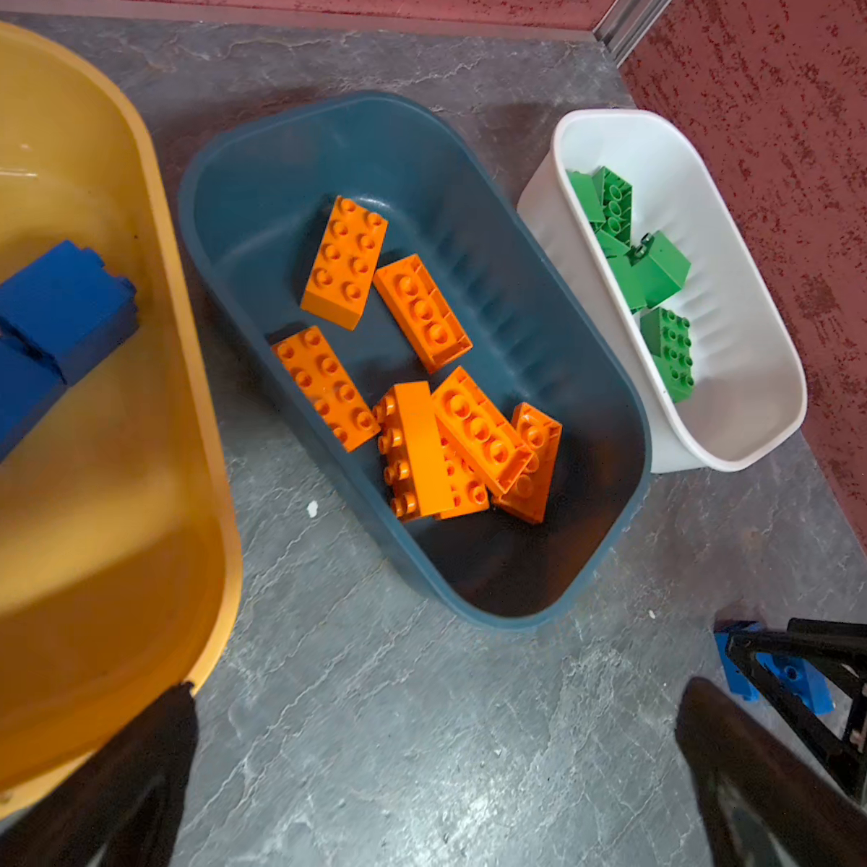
between the yellow tub at (x=14, y=570) and the white tub at (x=740, y=419), the one closer to the fingertips is the yellow tub.
Left/right direction to push the teal tub at (x=276, y=156) to the yellow tub at (x=14, y=570): left.
The yellow tub at (x=14, y=570) is the target; the vertical direction the teal tub at (x=276, y=156) needs to travel in the image is down.
